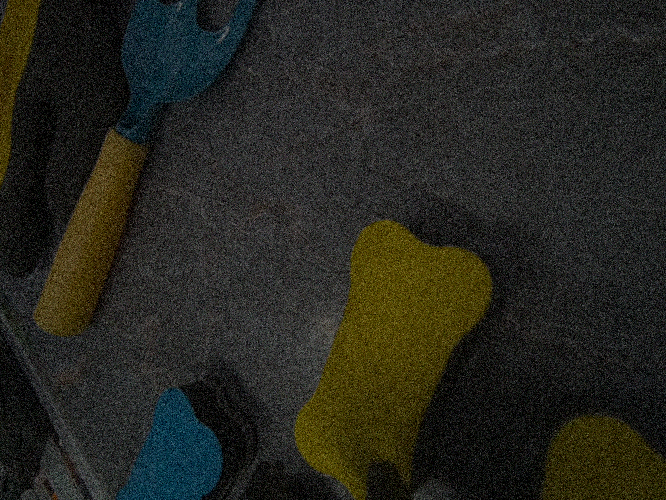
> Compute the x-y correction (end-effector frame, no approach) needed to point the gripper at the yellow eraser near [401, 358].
Just 2.0 cm right and 2.3 cm up.
